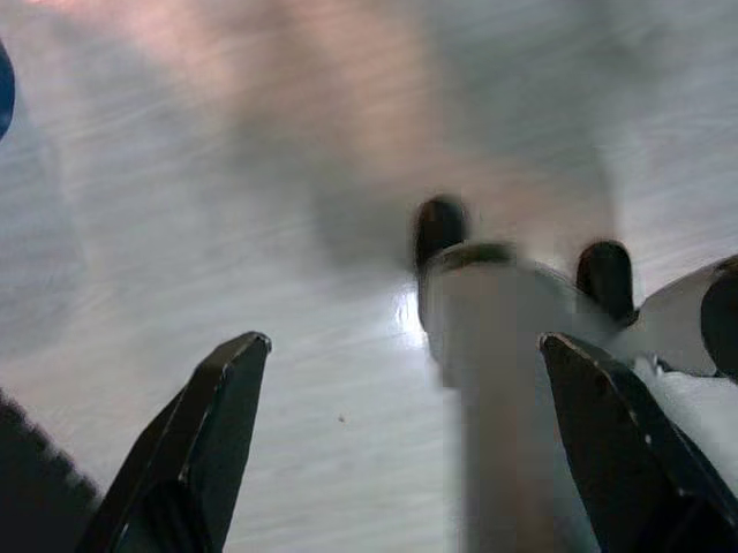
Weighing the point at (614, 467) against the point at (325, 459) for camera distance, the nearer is the point at (614, 467).
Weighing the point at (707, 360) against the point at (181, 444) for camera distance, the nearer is the point at (181, 444).
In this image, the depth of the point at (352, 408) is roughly 683 mm.
